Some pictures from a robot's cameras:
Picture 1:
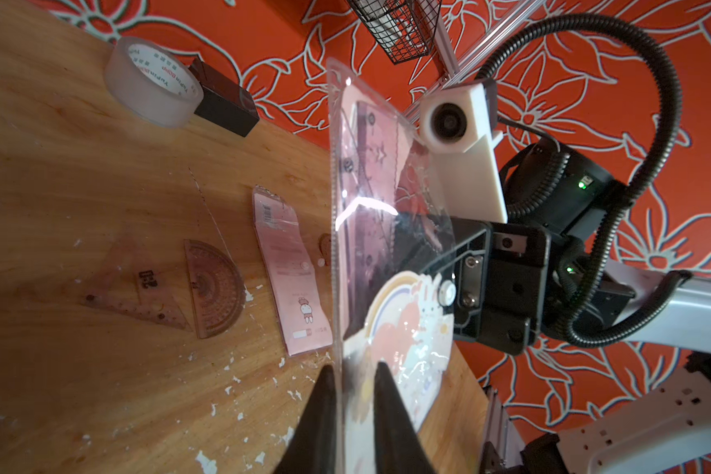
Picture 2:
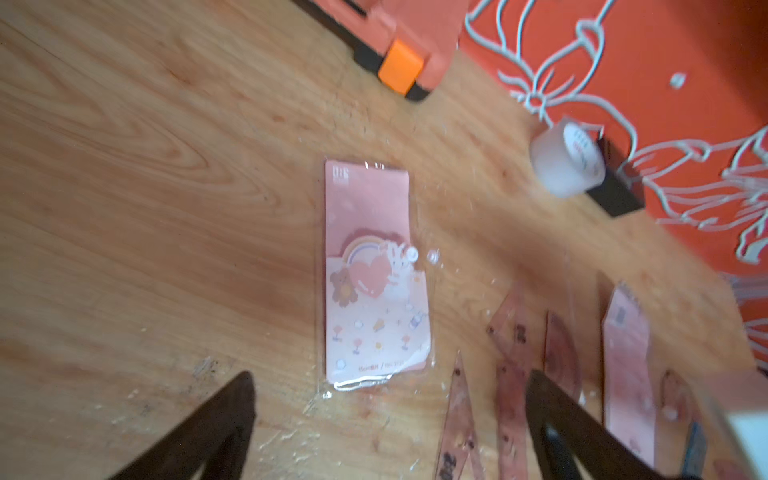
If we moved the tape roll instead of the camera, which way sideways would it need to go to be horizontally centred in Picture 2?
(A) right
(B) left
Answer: (B) left
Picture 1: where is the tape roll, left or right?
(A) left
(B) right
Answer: (A) left
